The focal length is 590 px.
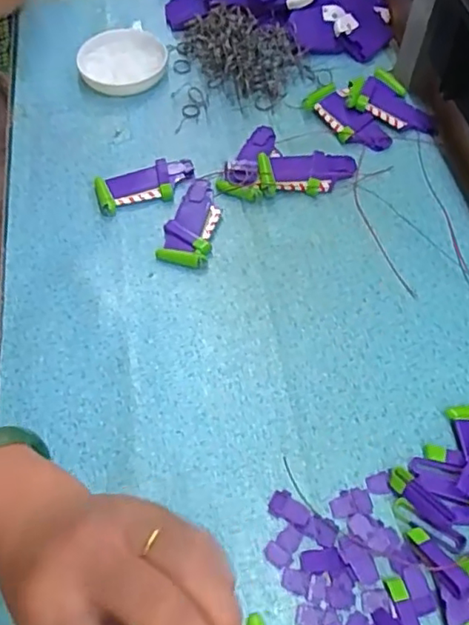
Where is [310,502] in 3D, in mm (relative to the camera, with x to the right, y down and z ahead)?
(50, 125, 392)

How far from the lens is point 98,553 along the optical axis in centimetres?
23.1

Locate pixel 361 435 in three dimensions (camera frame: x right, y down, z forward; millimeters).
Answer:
(89, 86, 417)

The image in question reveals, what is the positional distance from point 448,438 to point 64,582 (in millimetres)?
284

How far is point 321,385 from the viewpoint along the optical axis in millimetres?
435

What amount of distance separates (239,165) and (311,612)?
1.181ft

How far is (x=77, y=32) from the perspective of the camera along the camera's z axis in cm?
64.7

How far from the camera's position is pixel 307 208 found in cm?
51.9

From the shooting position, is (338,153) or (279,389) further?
(338,153)

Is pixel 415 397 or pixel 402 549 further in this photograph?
pixel 415 397

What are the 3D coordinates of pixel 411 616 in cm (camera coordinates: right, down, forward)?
(10.4, 17.8, 35.2)

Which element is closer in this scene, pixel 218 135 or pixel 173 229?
pixel 173 229

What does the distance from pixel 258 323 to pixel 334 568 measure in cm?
18.0

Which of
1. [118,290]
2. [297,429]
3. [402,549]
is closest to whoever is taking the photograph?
[402,549]

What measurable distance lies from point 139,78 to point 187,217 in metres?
0.203

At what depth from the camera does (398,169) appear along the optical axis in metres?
0.544

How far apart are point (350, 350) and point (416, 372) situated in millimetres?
51

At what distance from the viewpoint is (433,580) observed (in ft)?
1.203

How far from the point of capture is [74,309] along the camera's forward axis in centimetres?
46.4

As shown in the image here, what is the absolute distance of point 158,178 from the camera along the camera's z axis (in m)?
0.529

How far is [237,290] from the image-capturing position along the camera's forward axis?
0.475 metres

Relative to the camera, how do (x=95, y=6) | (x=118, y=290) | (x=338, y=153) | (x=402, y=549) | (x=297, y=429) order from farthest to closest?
(x=95, y=6) → (x=338, y=153) → (x=118, y=290) → (x=297, y=429) → (x=402, y=549)

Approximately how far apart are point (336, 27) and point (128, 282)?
36.9 cm
